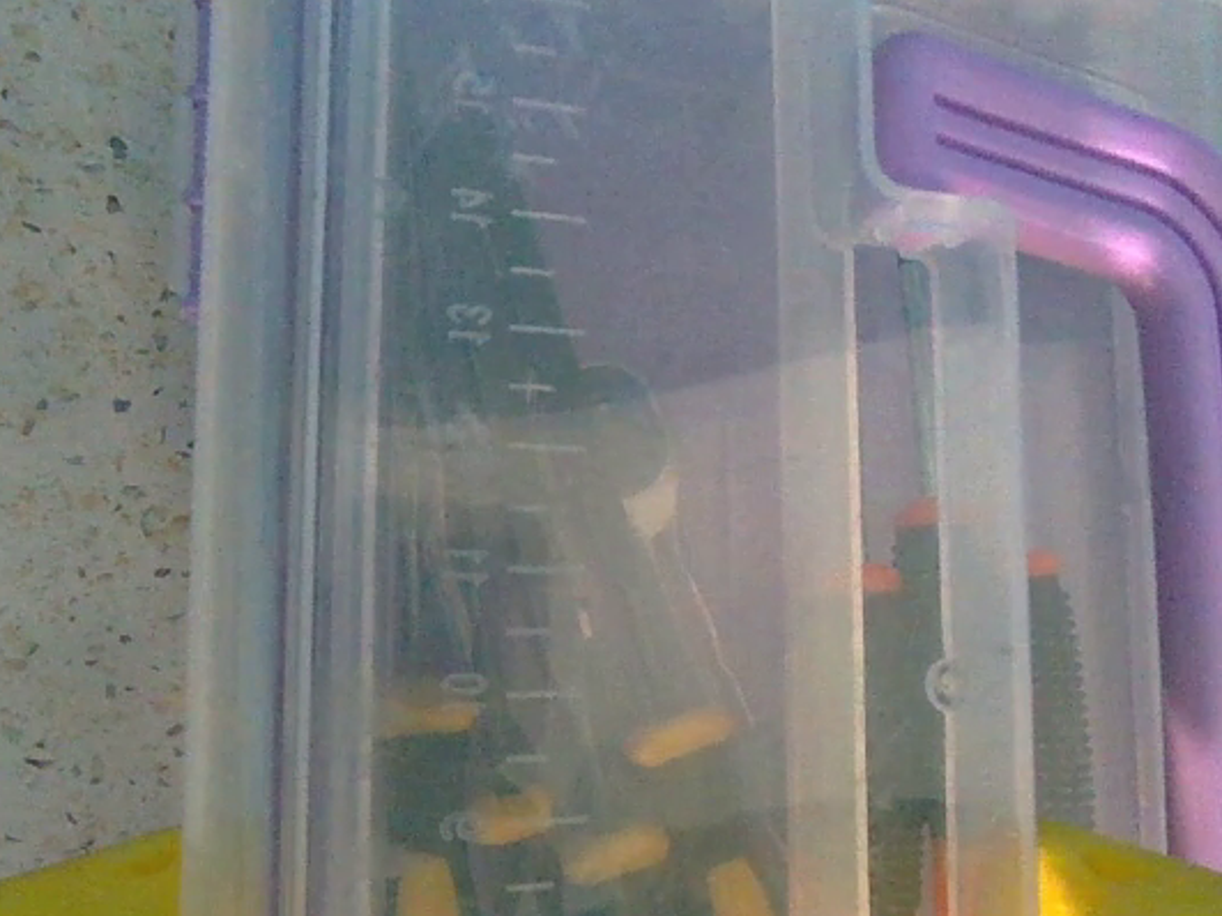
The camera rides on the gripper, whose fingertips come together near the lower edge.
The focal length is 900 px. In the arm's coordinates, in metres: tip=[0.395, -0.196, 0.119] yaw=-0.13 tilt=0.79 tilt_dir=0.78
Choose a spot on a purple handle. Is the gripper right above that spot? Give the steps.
Purple handle: at (1216, 452)
Where the gripper would land: (617, 873)
Gap right in the picture: about 0.102 m
Gap up in the picture: about 0.055 m
Picture right, in the arm's axes = (cos(yaw), sin(yaw)) = (cos(-0.13), sin(-0.13)) = (0.992, -0.130)
Picture up, in the arm's axes = (-sin(yaw), cos(yaw)) = (0.130, 0.992)
Move = gap right * picture right + gap up * picture up = 0.102 * (0.992, -0.130) + 0.055 * (0.130, 0.992) = (0.108, 0.041) m
Goal = tip + move = (0.395, -0.196) + (0.108, 0.041) = (0.503, -0.155) m
Length of the move = sqrt(0.108^2 + 0.041^2) = 0.116 m
Lined up (within 0.02 m)? 0.116 >= 0.02, so no
